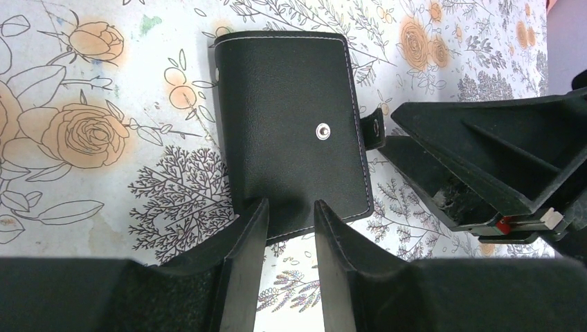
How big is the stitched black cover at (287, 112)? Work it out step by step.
Real size ≈ 10.4 cm
Endpoints: (275, 32), (307, 232)
Apparent size = √((307 − 275)² + (232 − 32)²) = 203 px
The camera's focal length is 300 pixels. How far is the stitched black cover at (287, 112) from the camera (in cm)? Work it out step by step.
Depth = focal length × real size ÷ apparent size = 300 × 10.4 ÷ 203 = 15.4 cm
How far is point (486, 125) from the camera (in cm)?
15.7
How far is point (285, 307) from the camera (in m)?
0.169
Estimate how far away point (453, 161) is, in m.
0.152
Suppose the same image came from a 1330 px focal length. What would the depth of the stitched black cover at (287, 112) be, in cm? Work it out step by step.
Depth = focal length × real size ÷ apparent size = 1330 × 10.4 ÷ 203 = 68.1 cm
